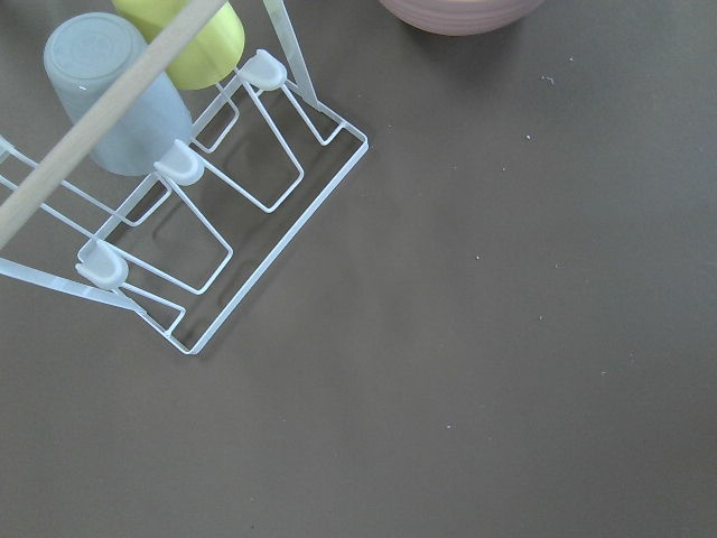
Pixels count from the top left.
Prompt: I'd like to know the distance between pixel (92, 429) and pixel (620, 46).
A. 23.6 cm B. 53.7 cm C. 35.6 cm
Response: B

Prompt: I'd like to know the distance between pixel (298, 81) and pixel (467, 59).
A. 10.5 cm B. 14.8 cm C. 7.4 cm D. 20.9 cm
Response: B

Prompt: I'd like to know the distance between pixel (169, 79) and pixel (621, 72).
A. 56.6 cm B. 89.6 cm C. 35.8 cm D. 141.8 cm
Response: C

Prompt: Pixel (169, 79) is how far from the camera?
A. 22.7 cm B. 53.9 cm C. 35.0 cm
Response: C

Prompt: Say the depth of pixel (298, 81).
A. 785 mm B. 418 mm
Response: B

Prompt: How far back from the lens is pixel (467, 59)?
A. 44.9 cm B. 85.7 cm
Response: A

